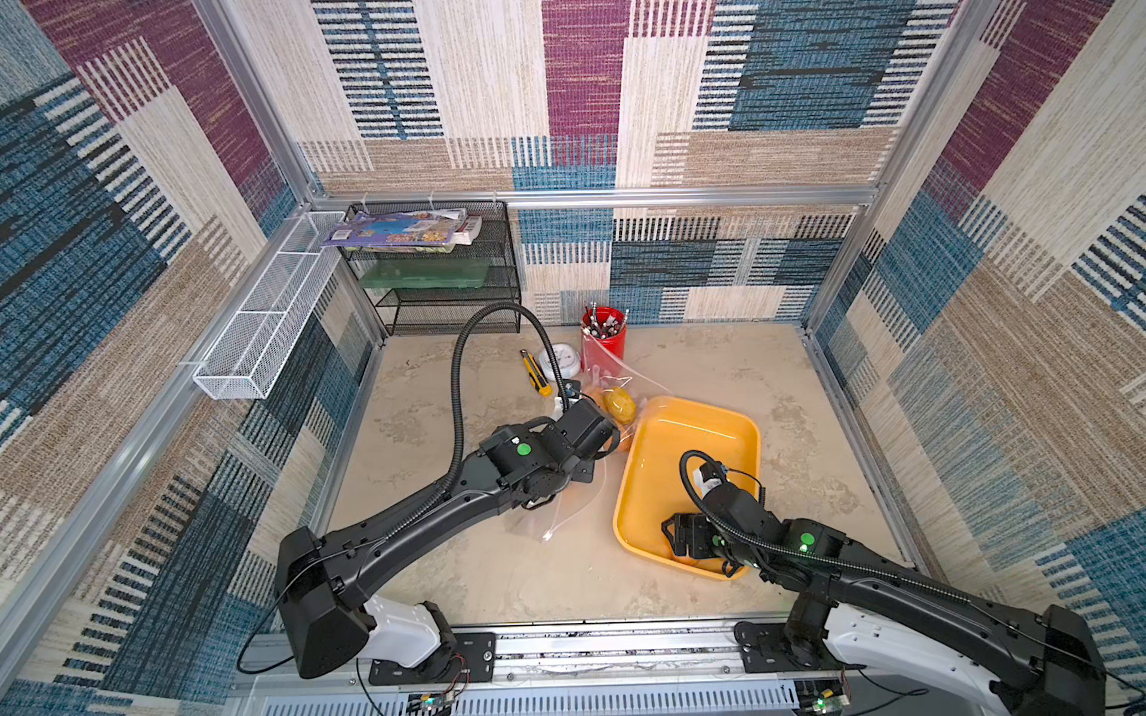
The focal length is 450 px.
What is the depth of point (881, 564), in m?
0.518
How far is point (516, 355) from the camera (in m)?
1.170
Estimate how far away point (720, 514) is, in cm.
60.0
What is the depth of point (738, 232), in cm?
106.3
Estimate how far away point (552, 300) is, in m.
1.205
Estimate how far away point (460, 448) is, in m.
0.488
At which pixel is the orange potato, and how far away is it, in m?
(594, 391), 0.984 m
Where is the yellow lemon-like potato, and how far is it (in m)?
(619, 404), 0.956 m
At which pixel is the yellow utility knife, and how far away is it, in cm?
(536, 376), 110.2 cm
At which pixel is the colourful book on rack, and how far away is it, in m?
(424, 230), 0.831 m
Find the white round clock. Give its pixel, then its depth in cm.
(566, 361), 111.9 cm
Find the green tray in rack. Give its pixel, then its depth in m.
(429, 273), 0.999 m
